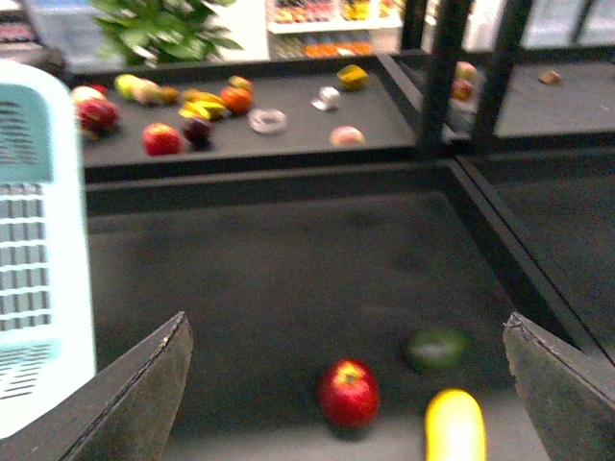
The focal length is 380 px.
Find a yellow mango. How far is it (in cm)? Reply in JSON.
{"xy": [455, 428], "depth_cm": 42.7}
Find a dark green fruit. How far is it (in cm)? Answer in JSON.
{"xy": [435, 348], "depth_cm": 50.3}
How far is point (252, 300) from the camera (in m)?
0.634
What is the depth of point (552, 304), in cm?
53.5
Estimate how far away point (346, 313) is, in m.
0.610
